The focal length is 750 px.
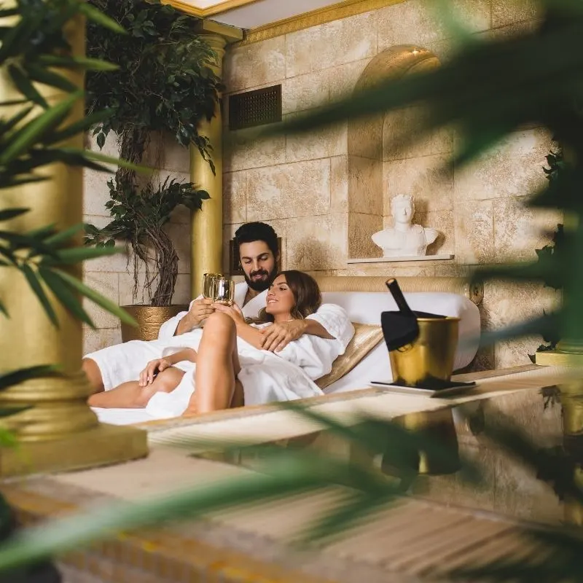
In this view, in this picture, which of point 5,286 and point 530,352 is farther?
point 530,352

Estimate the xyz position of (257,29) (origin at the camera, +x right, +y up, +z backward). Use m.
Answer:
(-0.26, 2.05, -5.84)

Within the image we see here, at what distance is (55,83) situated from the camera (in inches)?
27.5

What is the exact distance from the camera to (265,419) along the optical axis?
1.31 meters

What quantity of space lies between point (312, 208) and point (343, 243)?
393 mm

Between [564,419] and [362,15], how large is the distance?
4.71 m

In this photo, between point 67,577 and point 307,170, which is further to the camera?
point 307,170

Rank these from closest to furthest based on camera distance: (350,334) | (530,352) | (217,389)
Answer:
(217,389), (350,334), (530,352)

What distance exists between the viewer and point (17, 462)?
950 millimetres

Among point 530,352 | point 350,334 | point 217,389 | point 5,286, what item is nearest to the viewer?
point 5,286

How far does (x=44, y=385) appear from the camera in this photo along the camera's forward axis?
39.5 inches

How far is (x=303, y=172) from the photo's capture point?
5.60 meters

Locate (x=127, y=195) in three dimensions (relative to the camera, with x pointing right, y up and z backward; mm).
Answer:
(-1186, 692, -5395)

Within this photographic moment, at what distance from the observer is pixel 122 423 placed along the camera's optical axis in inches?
106

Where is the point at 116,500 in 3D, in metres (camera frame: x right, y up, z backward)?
(-0.18, -0.22, -0.78)

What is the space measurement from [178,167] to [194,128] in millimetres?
644

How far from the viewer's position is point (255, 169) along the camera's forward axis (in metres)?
5.90

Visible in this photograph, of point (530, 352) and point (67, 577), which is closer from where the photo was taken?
point (67, 577)

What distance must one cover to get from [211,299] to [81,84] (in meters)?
2.45

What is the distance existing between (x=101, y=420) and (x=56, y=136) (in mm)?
2202

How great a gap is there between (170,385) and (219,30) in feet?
11.5

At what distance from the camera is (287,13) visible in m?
5.44

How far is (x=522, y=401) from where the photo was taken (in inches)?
60.6
